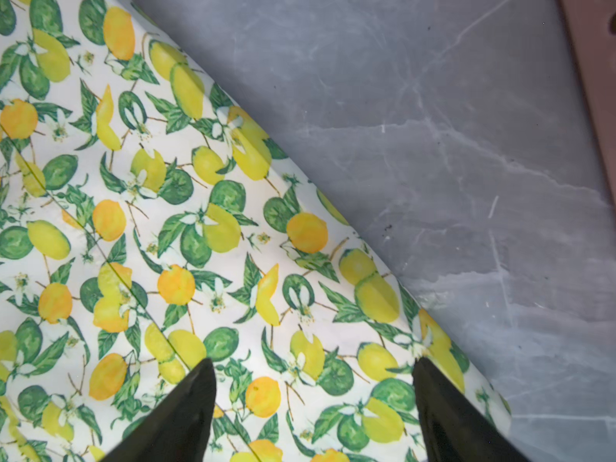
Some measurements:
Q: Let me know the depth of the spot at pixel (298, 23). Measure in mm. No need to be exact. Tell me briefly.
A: Its depth is about 140 millimeters.
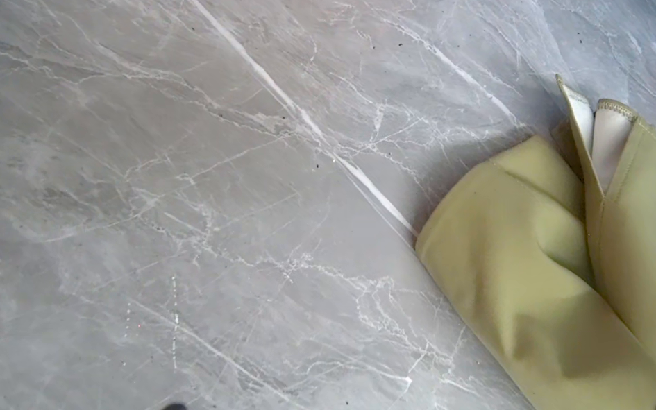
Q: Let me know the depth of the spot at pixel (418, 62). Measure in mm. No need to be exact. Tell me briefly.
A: Its depth is about 332 millimeters.
